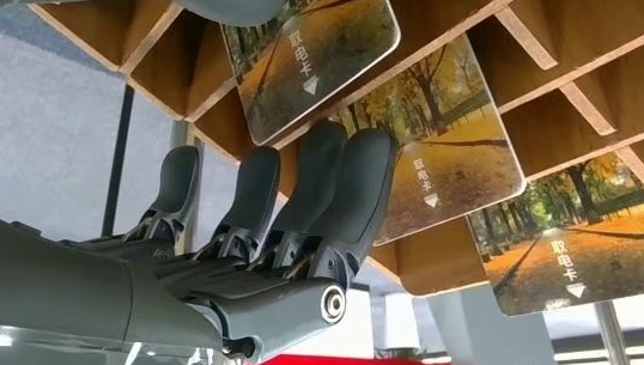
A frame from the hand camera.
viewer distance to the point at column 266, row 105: 0.156 m
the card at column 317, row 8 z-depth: 0.137 m
